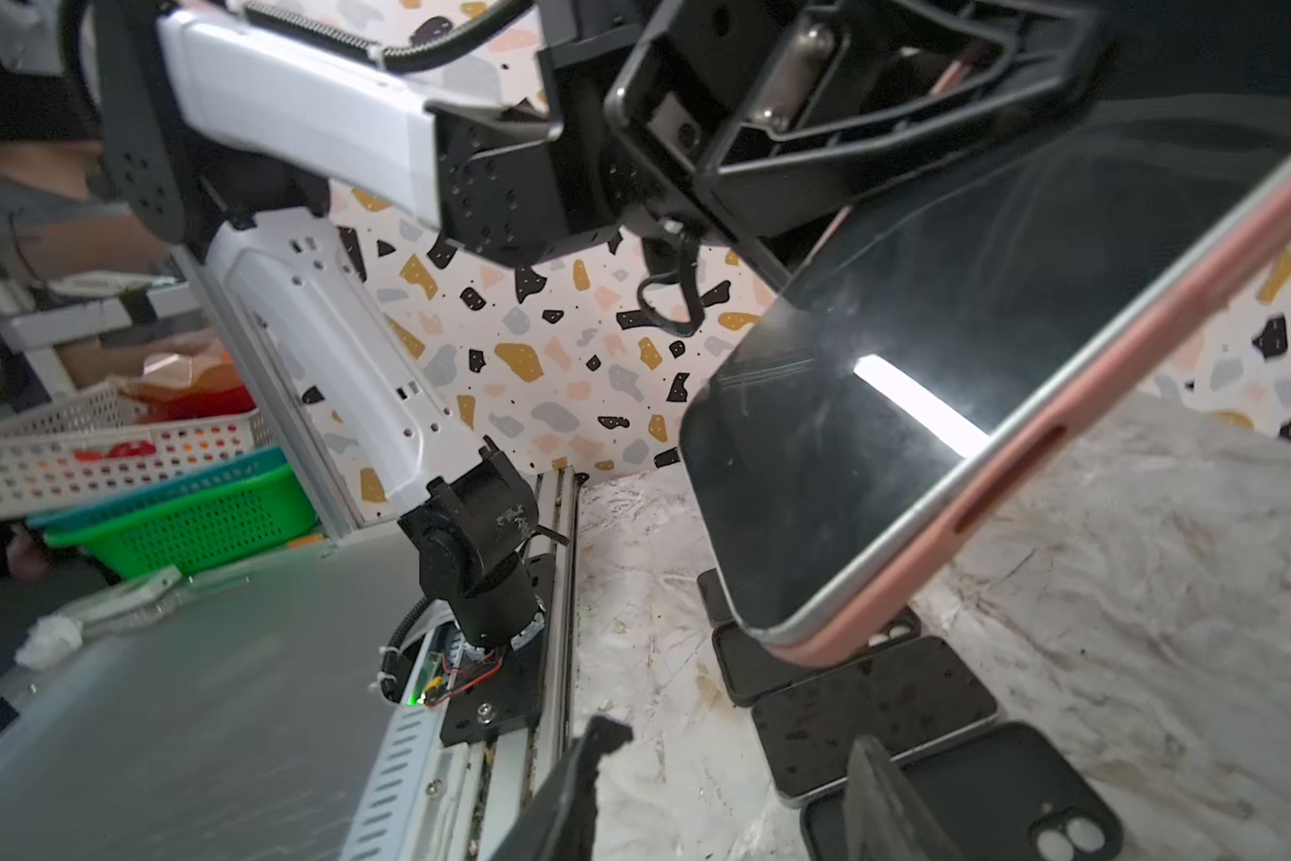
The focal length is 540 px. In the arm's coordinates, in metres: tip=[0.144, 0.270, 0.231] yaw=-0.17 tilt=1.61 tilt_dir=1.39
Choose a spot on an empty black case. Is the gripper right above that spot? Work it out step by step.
Empty black case: pixel (1004, 806)
Spot straight below the gripper: below the image
Error right in the image ≈ 0.121 m
Error up in the image ≈ 0.121 m
Image right, in the arm's axes = (cos(yaw), sin(yaw)) = (cos(-0.17), sin(-0.17)) = (0.986, -0.169)
Image up, in the arm's axes = (-sin(yaw), cos(yaw)) = (0.169, 0.986)
Move = error right × image right + error up × image up = 0.121 × (0.986, -0.169) + 0.121 × (0.169, 0.986) = (0.140, 0.099) m
Goal = tip + move = (0.144, 0.270) + (0.140, 0.099) = (0.284, 0.369) m
Length of the move = √(0.140² + 0.099²) = 0.171 m
Lined up (within 0.02 m)? 0.171 ≥ 0.02, so no
